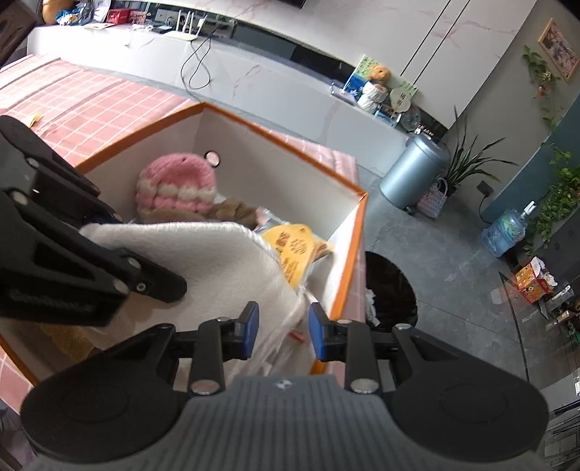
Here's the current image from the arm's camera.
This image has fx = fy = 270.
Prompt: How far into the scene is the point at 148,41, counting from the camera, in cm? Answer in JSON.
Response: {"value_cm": 111}

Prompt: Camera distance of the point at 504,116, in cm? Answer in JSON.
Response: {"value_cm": 126}

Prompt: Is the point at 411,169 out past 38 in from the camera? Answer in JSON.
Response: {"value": true}

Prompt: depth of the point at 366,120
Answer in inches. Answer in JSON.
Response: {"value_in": 53}

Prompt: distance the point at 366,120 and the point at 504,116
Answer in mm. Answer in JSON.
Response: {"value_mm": 1081}

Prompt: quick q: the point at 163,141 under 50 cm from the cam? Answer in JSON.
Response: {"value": true}

